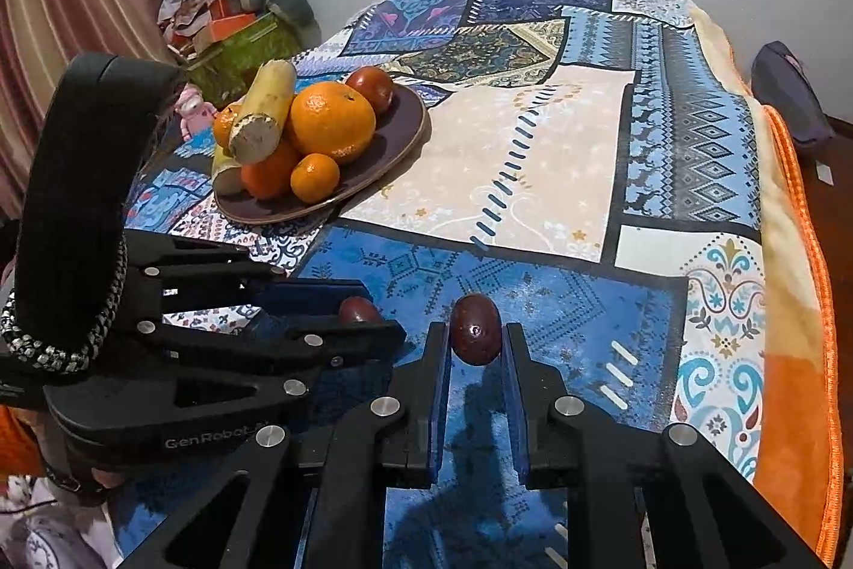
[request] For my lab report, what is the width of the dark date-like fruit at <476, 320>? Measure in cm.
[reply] approximately 1.7 cm
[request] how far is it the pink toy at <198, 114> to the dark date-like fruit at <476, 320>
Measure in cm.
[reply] approximately 115.6 cm
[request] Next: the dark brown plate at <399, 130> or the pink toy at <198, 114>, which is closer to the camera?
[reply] the dark brown plate
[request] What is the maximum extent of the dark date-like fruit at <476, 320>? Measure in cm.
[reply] approximately 2.4 cm
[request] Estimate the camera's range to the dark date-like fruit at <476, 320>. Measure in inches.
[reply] approximately 4.6 in
